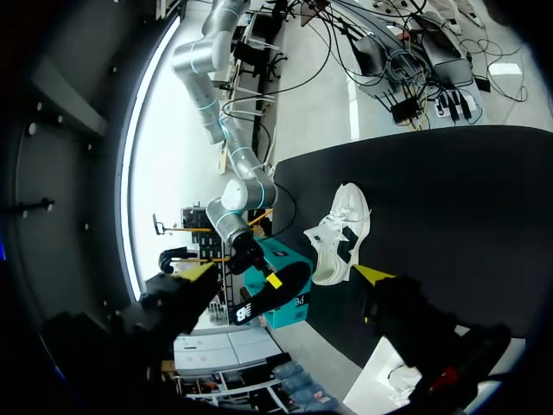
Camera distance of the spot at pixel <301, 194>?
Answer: 73.3 cm
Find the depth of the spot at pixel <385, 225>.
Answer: 39.0 cm
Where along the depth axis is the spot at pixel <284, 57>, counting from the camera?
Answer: 249.2 cm
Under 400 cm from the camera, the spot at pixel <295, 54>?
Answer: yes
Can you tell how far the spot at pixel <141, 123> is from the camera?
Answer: 230.9 cm
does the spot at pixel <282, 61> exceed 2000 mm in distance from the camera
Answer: yes
